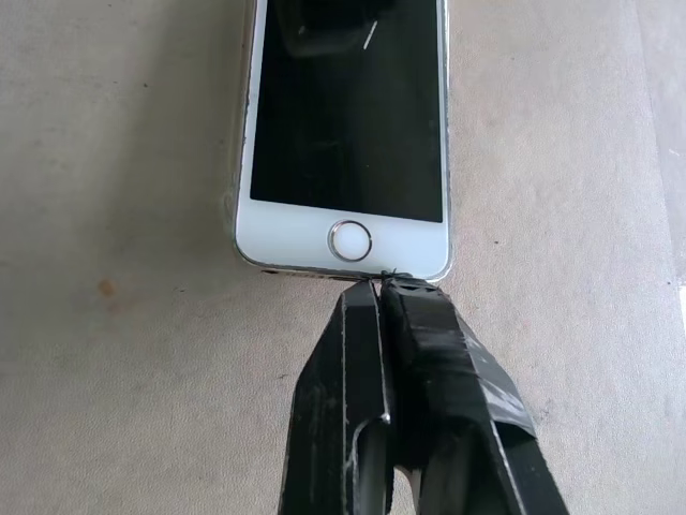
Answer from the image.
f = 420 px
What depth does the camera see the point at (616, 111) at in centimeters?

Roughly 15.9 centimetres.

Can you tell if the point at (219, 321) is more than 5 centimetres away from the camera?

Yep

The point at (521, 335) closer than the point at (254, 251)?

Nope

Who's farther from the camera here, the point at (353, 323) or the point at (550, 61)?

The point at (550, 61) is more distant.

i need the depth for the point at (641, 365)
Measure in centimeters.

The depth is 14.4 centimetres.

